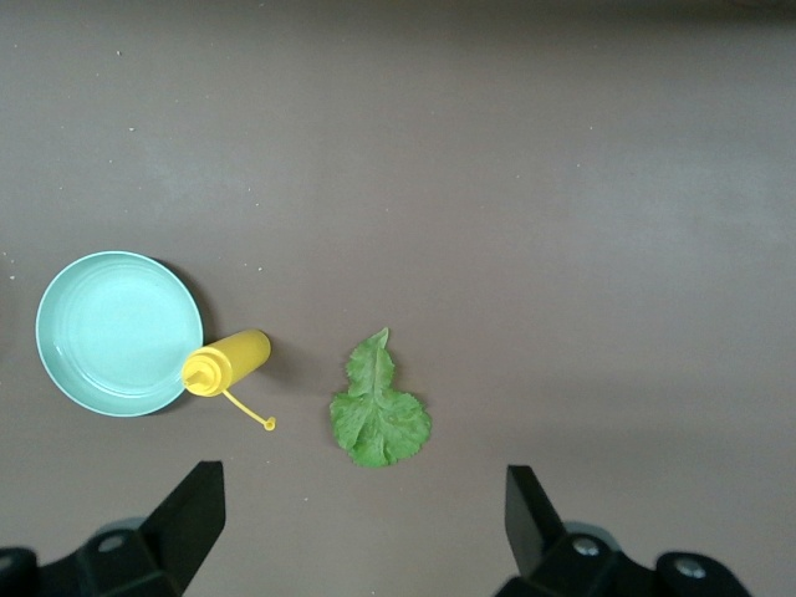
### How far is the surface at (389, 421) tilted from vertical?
approx. 81 degrees

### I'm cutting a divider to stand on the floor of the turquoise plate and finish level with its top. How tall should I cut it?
approx. 2 cm

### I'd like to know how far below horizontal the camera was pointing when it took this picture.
approx. 85 degrees

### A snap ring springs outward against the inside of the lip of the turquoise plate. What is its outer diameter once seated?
approx. 18 cm

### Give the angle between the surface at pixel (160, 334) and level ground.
approx. 3 degrees

